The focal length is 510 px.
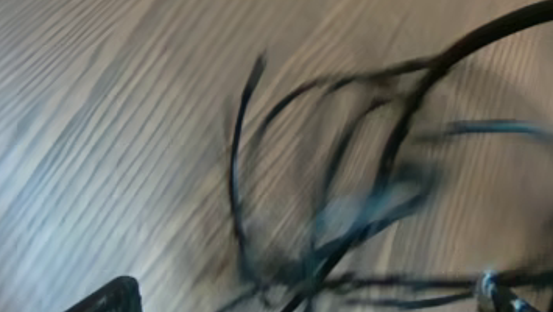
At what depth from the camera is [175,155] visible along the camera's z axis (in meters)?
0.385

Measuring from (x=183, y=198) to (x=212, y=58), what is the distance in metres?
0.119

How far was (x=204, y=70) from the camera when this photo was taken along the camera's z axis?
1.354ft

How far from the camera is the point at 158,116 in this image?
38.7cm

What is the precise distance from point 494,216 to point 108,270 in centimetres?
37.4

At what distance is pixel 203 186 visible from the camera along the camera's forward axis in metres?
0.388

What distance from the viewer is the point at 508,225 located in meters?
0.517

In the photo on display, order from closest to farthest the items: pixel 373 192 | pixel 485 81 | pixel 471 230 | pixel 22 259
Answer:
1. pixel 22 259
2. pixel 373 192
3. pixel 471 230
4. pixel 485 81

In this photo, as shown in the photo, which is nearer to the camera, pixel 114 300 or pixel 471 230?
pixel 114 300

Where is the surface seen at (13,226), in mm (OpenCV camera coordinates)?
(-162, 43, 329)

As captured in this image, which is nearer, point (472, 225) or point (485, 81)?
point (472, 225)

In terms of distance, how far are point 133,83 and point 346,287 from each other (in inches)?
9.16

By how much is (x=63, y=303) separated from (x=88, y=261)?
0.028m

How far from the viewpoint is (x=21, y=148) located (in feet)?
1.120

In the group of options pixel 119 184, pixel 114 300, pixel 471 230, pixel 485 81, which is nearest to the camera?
pixel 114 300

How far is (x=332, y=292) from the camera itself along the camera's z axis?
0.411 meters

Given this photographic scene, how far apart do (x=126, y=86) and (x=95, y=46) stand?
0.037m

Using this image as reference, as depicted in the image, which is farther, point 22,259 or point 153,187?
point 153,187

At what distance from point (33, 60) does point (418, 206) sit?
1.119 ft

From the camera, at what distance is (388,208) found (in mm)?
457

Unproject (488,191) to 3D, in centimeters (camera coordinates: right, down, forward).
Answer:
(22.2, 3.7, 51.8)

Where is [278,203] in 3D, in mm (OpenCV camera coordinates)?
(2, 38, 411)

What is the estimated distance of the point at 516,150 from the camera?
55.5 centimetres
